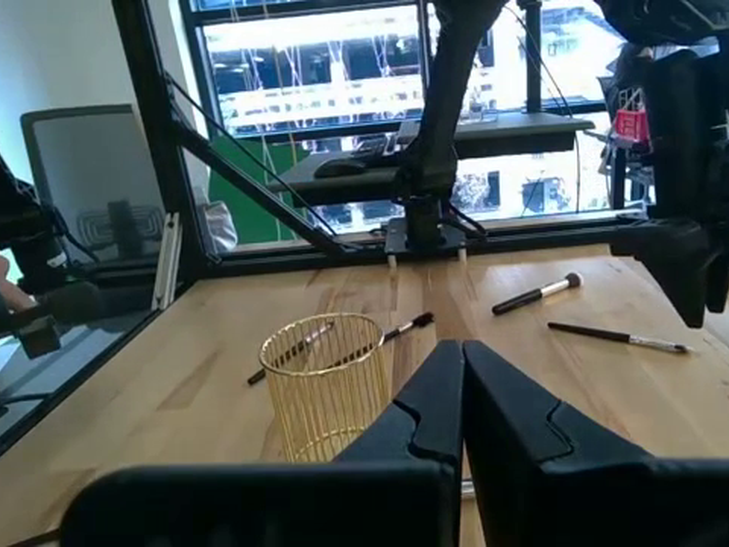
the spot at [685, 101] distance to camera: 13.0in
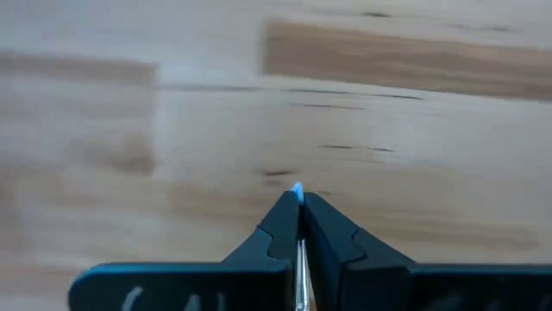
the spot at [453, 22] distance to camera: 3.8in
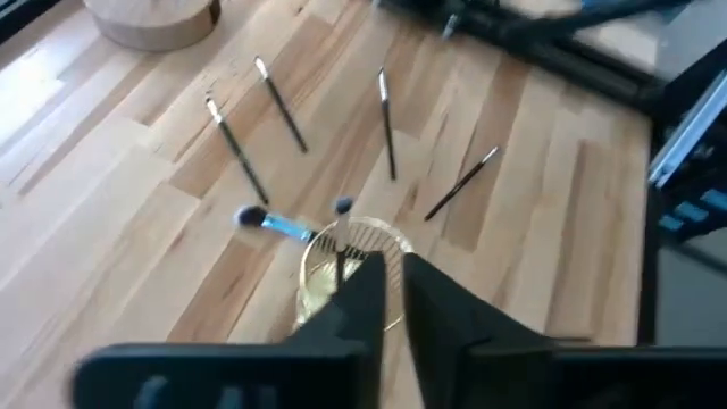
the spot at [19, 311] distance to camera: 11.4in
